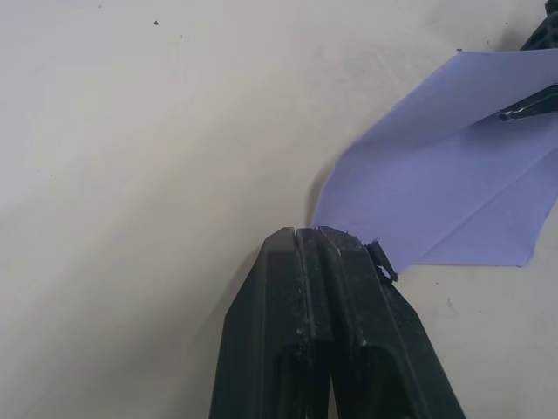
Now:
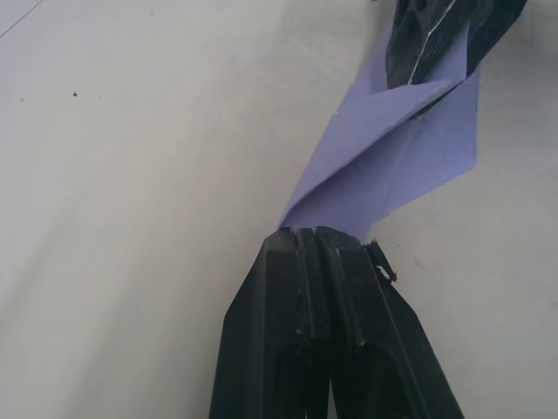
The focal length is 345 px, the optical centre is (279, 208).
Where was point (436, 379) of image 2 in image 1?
on the gripper
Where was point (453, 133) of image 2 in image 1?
[511, 196]
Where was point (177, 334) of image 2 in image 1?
[199, 288]
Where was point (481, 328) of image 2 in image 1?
[487, 384]
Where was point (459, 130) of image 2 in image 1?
[515, 196]
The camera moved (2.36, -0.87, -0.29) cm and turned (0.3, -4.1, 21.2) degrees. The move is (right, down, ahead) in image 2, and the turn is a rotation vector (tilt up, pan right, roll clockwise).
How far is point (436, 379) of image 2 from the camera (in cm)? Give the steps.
Match in image 1: it moves with the camera, so can't triangulate
Depth ≈ 5.5 cm
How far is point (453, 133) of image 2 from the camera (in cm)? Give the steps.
Match in image 1: (511, 196)
Lens distortion: small
Without the rotation = (511, 196) rotated by (-0.3, 4.1, -21.2) degrees = (527, 105)
Disparity in x = 527 − 453 = 74 px
Pixels from centre = 527 − 279 = 248 px
Depth = (focal length × move right − pixels from centre × move ahead) ÷ disparity = (345 × 2.36 − 248 × (-0.29)) ÷ 74 = (814.2 − (-71.92)) ÷ 74 = 886.12 ÷ 74 = 12.0 cm
